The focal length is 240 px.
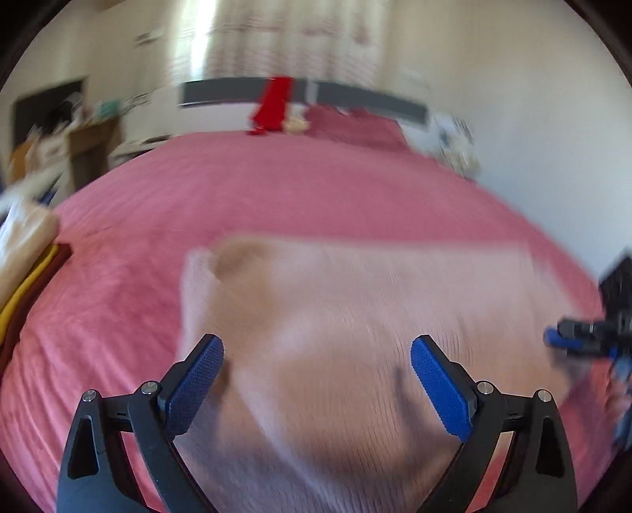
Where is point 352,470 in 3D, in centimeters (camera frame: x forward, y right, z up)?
(9.4, 1.9, -10.8)

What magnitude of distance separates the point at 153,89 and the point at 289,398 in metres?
2.265

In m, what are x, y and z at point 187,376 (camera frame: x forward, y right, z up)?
(0.074, -0.047, -0.041)

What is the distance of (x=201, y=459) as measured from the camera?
9.1 centimetres

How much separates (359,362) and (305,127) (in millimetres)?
1637

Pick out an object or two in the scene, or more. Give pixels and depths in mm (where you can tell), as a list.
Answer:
- red cloth (273,104): 1428 mm
- pillow (352,122): 1463 mm
- desk (90,146)
- pale pink knit garment (356,316)
- pink bedspread (277,189)

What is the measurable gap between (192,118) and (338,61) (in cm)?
118.1

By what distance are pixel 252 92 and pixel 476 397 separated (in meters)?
1.959

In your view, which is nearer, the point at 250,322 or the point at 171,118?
the point at 250,322

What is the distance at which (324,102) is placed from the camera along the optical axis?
4.996ft

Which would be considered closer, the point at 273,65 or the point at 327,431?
the point at 327,431

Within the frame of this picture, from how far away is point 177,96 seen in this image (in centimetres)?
131.1

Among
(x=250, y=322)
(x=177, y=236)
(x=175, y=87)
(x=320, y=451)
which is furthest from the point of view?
(x=175, y=87)

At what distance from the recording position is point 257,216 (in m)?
0.383

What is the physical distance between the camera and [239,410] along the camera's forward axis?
0.366ft

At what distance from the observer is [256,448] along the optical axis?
0.099m

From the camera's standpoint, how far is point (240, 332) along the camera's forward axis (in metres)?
0.154

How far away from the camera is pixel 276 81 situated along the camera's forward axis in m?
1.354
